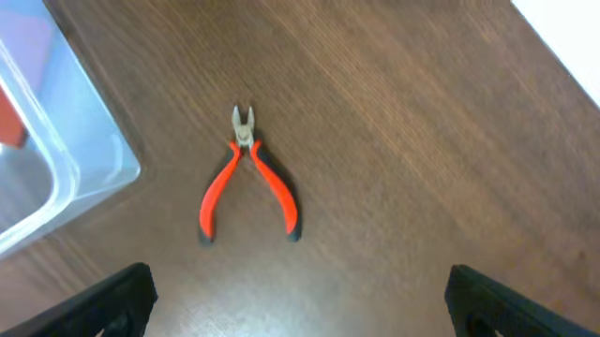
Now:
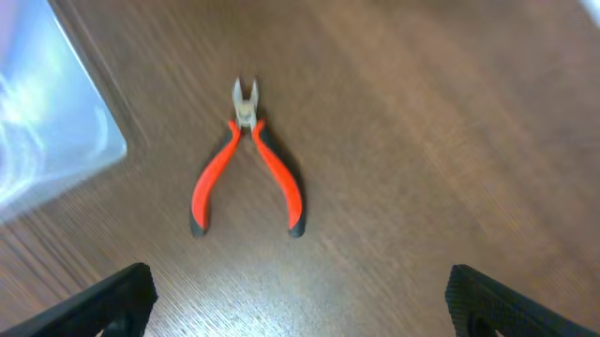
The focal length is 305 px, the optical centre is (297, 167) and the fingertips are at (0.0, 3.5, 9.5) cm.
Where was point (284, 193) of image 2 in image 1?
[281, 203]
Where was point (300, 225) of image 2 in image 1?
[296, 231]
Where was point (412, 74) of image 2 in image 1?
[387, 93]
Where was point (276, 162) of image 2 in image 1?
[272, 176]
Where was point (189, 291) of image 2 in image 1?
[200, 297]
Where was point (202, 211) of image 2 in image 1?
[209, 222]
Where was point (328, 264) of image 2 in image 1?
[324, 265]
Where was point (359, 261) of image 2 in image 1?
[351, 262]
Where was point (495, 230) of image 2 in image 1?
[470, 226]
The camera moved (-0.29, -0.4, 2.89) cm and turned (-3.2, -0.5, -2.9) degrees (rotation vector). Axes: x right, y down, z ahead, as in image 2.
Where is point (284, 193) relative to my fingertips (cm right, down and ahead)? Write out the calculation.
Match in image 1: (281, 203)
Lens distortion: small
Without the rotation = (281, 203) rotated by (3.2, 0.5, 2.9) degrees = (282, 185)
Disparity in y = 185 - 193 = -8 px, too small to triangulate
Depth by eye ≈ 20.4 cm
Right of the camera = (x - centre x) × depth / focal length = (284 - 297) × 20.4 / 305 = -0.9 cm
Down from the camera = (y - centre y) × depth / focal length = (193 - 167) × 20.4 / 305 = 1.7 cm
From the fingertips = (right, down, depth) - fingertips = (-0.9, 1.7, 20.4) - (0.0, 3.5, 9.5) = (-0.9, -1.8, 10.9) cm
Between the fingers? no
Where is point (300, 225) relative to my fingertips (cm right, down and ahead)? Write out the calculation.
Match in image 1: (296, 231)
Lens distortion: small
Without the rotation = (296, 231) rotated by (3.2, 0.5, 2.9) degrees = (296, 213)
Disparity in y = 213 - 225 = -12 px
Pixels from centre = 213 - 167 = 46 px
Depth = (focal length × move down - pixels from centre × move ahead) / disparity = (305 × (-0.4) - 46 × 2.89) / (-12) = (-122 - 132.94) / (-12) = -254.94 / (-12) = 21.2 cm
Right of the camera = (x - centre x) × depth / focal length = (300 - 297) × 21.2 / 305 = 0.2 cm
Down from the camera = (y - centre y) × depth / focal length = (225 - 167) × 21.2 / 305 = 4.0 cm
From the fingertips = (right, down, depth) - fingertips = (0.2, 4.0, 21.2) - (0.0, 3.5, 9.5) = (0.2, 0.5, 11.7) cm
Between the fingers? no
